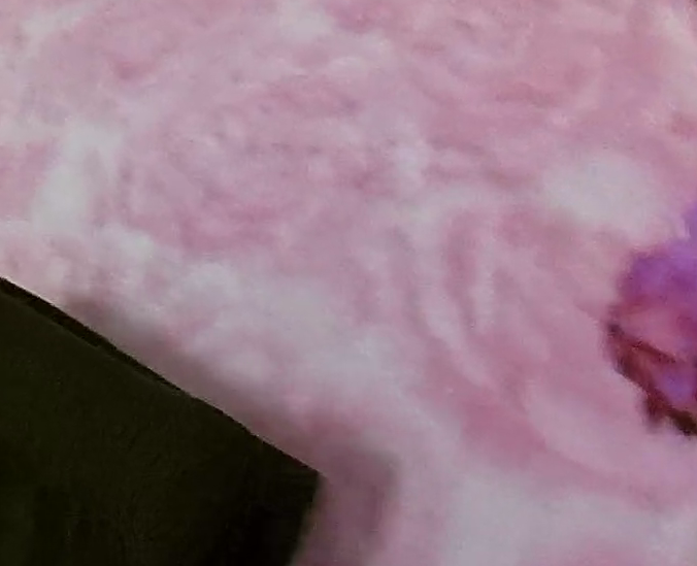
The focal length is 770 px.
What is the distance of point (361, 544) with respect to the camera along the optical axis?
0.197 m

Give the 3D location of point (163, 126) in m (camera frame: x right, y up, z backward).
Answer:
(-0.072, 0.066, -0.304)

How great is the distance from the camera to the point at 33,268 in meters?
0.302

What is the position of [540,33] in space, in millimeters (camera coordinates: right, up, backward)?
(67, 85, -246)

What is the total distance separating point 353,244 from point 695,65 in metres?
0.125

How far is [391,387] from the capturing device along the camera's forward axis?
8.47 inches

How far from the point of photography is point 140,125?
1.022 feet

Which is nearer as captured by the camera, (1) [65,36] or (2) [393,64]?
(2) [393,64]

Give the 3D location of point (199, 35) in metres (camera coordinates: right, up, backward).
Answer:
(-0.059, 0.110, -0.320)

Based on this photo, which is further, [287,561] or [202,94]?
[202,94]

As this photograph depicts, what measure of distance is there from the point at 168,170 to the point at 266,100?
0.047 m

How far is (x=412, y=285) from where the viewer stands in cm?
22.7

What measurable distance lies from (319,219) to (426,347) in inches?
2.41

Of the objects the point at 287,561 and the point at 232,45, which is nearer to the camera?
the point at 287,561

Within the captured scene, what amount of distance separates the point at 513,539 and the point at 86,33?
0.313 metres

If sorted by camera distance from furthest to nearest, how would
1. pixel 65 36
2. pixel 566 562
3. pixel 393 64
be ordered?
pixel 65 36
pixel 393 64
pixel 566 562

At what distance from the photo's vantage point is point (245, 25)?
0.310 m

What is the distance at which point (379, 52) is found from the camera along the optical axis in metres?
0.273

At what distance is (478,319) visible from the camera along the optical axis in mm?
214

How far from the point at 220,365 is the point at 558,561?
0.122 metres

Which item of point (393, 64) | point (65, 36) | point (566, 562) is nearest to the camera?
point (566, 562)

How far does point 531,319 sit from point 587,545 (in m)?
0.062

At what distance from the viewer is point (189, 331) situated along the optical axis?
0.829ft
